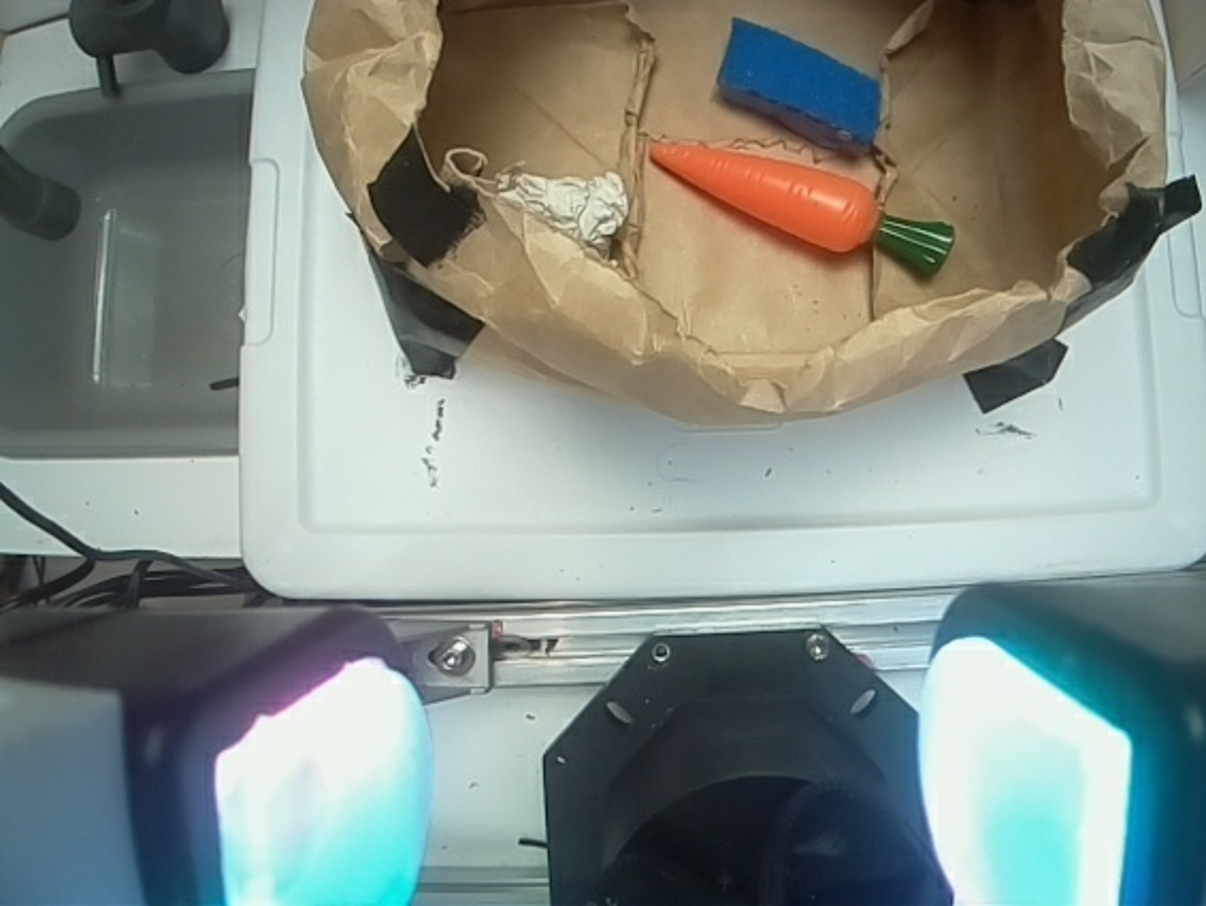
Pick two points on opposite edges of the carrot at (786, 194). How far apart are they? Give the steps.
Actual span: about 12.7 cm
Edges: (654, 145), (947, 255)
Span in the image = sqrt((947 - 654)^2 + (255 - 145)^2) = 313 px
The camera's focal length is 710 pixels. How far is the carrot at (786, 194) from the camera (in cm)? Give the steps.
Depth = focal length * actual span / span in the image = 710 * 12.7 / 313 = 28.8 cm
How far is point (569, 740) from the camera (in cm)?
26.9
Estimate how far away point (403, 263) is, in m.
0.196
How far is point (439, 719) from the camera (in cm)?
30.3
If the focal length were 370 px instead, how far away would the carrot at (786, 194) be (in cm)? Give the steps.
Depth = focal length * actual span / span in the image = 370 * 12.7 / 313 = 15.0 cm
